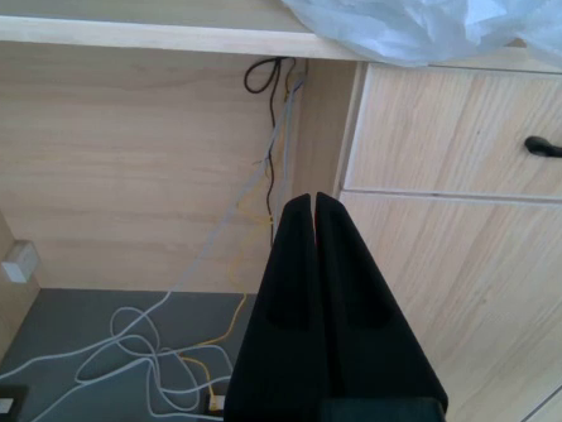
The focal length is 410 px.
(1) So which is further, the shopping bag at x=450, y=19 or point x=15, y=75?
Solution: Point x=15, y=75
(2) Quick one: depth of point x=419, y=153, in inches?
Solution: ~15.4 in
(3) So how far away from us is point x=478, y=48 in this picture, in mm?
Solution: ~276 mm
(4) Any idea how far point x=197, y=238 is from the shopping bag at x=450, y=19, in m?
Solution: ~0.933 m
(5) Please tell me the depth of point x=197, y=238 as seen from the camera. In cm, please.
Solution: ~110.6 cm
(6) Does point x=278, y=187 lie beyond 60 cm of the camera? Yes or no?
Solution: Yes
